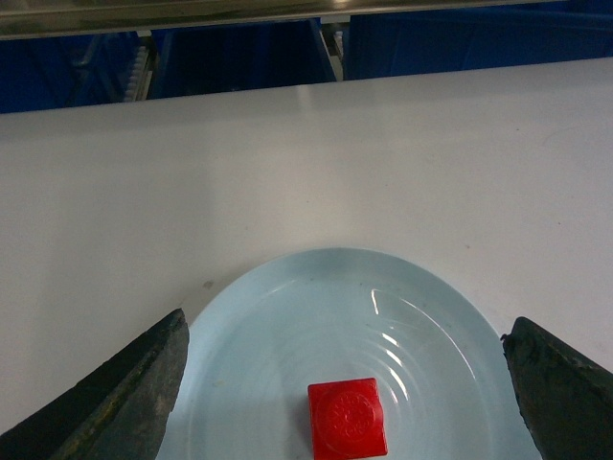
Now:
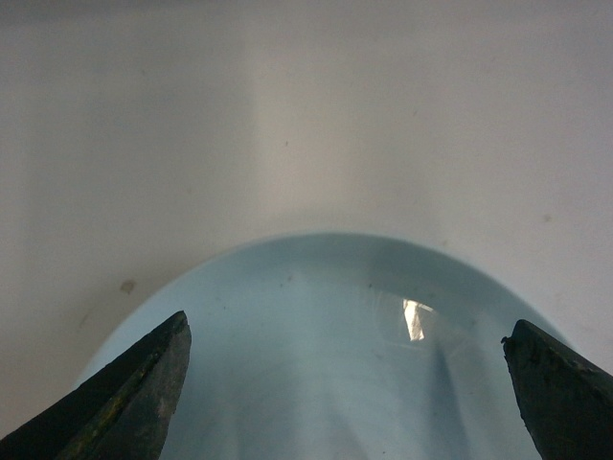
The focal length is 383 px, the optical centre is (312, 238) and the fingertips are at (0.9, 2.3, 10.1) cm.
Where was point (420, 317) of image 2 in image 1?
[391, 302]
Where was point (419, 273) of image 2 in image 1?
[390, 275]
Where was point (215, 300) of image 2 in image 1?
[264, 291]
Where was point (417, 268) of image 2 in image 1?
[389, 272]
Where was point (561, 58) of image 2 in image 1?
[474, 157]
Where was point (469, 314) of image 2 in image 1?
[422, 300]
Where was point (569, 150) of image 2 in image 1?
[479, 209]
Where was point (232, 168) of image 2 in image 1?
[273, 215]
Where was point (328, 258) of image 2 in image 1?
[335, 266]
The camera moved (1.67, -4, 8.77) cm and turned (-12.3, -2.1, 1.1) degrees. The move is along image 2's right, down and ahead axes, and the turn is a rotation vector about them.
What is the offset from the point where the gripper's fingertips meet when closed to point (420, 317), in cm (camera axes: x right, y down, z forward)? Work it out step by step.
In image 1: (391, 302)
Lens distortion: small
With the camera's turn undone = (391, 302) rotated by (12.3, 2.1, -1.1) degrees = (405, 218)
Disparity in y = 218 - 317 = -99 px
Pixels from centre = 218 - 238 = -20 px
Depth = (focal length · move down - pixels from centre · move ahead) / disparity = (383 · (-4) - (-20) · 8.77) / (-99) = (-1532 - (-175.4)) / (-99) = -1356.6 / (-99) = 13.7 cm
Right of the camera = (x - centre x) · depth / focal length = (420 - 312) · 13.7 / 383 = 3.9 cm
Down from the camera = (y - centre y) · depth / focal length = (317 - 238) · 13.7 / 383 = 2.8 cm
Offset = (right, down, depth) - fingertips = (3.9, 2.8, 13.7) - (0.9, 2.3, 10.1) = (3.0, 0.5, 3.6) cm
Between the fingers? no
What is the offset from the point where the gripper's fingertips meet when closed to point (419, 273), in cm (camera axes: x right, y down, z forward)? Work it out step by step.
In image 1: (390, 275)
Lens distortion: small
With the camera's turn undone = (390, 275) rotated by (12.3, 2.1, -1.1) degrees = (405, 191)
Disparity in y = 191 - 273 = -82 px
Pixels from centre = 191 - 238 = -47 px
Depth = (focal length · move down - pixels from centre · move ahead) / disparity = (383 · (-4) - (-47) · 8.77) / (-82) = (-1532 - (-412.19)) / (-82) = -1119.81 / (-82) = 13.7 cm
Right of the camera = (x - centre x) · depth / focal length = (419 - 312) · 13.7 / 383 = 3.8 cm
Down from the camera = (y - centre y) · depth / focal length = (273 - 238) · 13.7 / 383 = 1.3 cm
Offset = (right, down, depth) - fingertips = (3.8, 1.3, 13.7) - (0.9, 2.3, 10.1) = (2.9, -1.0, 3.6) cm
Between the fingers? no
